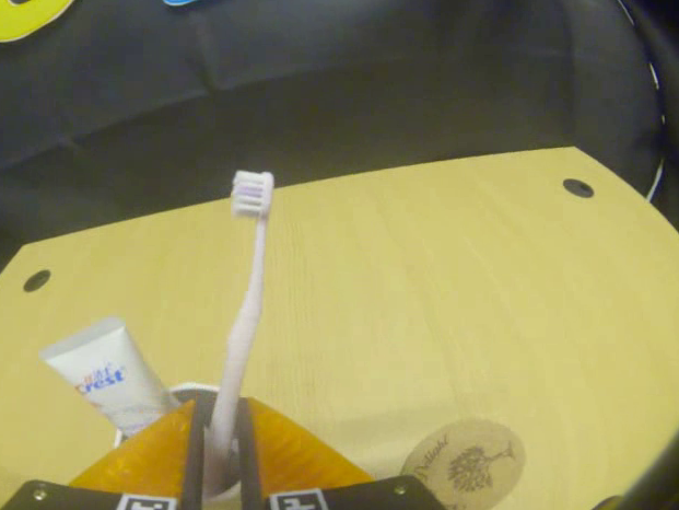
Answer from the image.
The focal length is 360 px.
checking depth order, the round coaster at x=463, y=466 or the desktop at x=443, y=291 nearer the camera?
The round coaster is in front.
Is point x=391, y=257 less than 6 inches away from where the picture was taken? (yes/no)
no
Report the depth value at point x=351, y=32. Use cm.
Roughly 37.8 centimeters.
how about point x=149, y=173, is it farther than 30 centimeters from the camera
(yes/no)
yes
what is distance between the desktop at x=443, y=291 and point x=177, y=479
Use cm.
approx 27.7 centimeters
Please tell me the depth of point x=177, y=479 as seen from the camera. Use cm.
7.5 centimeters.
